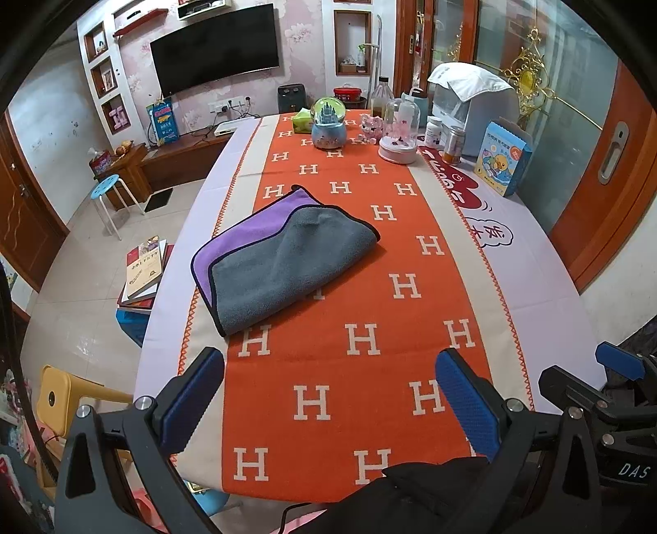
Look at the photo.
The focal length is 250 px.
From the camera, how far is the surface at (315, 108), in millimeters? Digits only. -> 578
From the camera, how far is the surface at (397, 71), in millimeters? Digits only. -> 1213
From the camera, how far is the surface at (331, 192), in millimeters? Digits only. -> 533
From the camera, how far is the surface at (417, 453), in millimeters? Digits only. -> 243
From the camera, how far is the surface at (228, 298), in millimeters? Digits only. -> 364
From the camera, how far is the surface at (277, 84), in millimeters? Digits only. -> 1674
